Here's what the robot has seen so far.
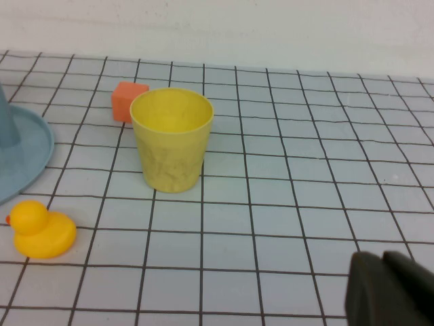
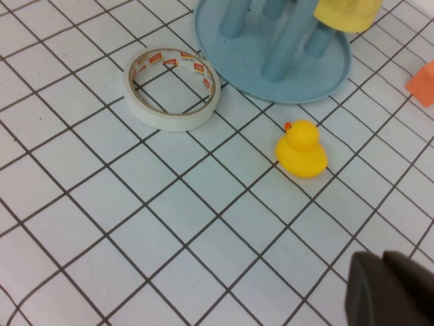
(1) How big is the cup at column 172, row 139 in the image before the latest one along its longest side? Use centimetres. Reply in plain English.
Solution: I make the cup at column 172, row 139 in the image before the latest one about 10.4 cm.
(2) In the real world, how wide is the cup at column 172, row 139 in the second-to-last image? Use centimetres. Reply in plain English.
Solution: Maybe 6.5 cm.
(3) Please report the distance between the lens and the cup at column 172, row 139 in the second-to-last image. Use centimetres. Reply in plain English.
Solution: It's 35.1 cm away.
